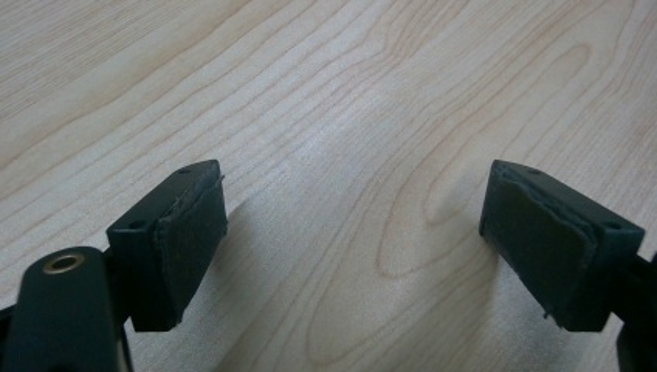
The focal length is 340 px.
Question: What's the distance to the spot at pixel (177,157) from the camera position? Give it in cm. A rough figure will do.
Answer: Roughly 11 cm.

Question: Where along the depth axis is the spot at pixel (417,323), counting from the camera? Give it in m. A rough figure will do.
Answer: Maybe 0.09 m.

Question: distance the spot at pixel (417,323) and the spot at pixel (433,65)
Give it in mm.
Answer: Around 94 mm, point to point.

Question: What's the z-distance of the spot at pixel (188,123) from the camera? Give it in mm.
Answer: 117 mm from the camera.

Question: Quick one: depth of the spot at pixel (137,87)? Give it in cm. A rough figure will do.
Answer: 12 cm or so.

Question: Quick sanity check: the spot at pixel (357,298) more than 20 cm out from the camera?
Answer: No.

